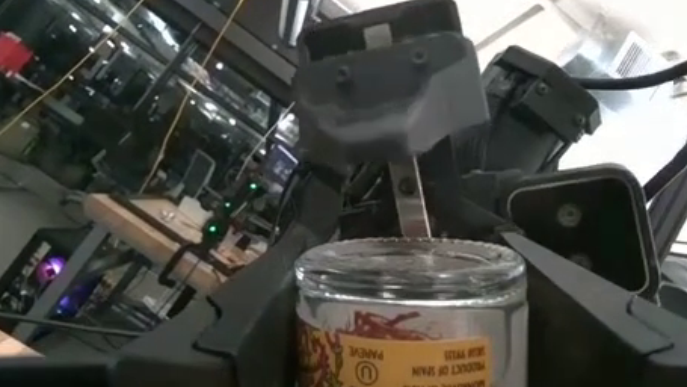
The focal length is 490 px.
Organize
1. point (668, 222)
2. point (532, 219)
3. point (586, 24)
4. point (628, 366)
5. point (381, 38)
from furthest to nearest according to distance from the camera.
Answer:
1. point (586, 24)
2. point (668, 222)
3. point (532, 219)
4. point (381, 38)
5. point (628, 366)

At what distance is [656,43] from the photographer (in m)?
2.748

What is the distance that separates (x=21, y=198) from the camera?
3927mm

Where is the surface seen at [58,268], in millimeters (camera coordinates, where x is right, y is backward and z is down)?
(-1256, -2205, 328)

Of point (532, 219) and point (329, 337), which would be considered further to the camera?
point (532, 219)

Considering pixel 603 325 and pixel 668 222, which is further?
pixel 668 222

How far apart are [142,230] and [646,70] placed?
108.94 inches

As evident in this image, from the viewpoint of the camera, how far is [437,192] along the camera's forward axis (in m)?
0.170

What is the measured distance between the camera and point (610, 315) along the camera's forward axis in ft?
0.224

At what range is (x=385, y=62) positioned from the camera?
146 millimetres

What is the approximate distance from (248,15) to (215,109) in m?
0.918

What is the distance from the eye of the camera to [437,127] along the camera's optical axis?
14.4 cm

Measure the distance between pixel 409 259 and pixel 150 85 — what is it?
15.257ft

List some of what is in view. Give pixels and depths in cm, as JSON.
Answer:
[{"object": "jar", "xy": [408, 334], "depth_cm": 7.5}]

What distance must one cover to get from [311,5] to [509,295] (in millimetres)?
3720

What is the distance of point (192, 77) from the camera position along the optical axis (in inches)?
171.77

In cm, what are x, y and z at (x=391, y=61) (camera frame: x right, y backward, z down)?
(1.5, -14.6, -4.0)

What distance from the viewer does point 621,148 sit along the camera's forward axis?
3048mm
